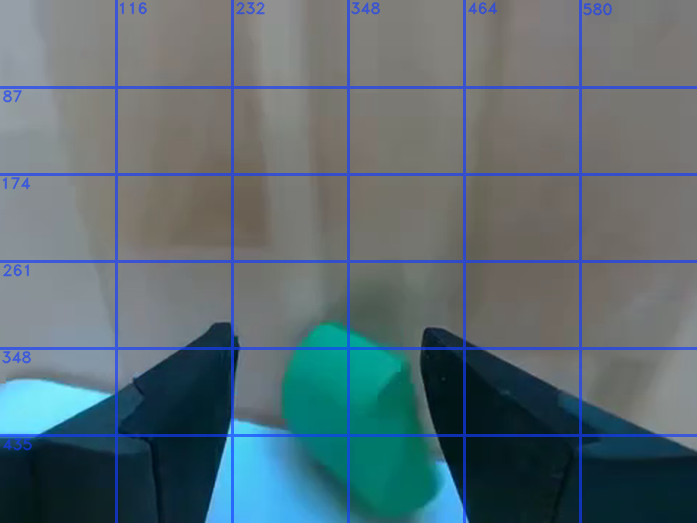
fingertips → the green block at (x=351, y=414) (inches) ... 0.6
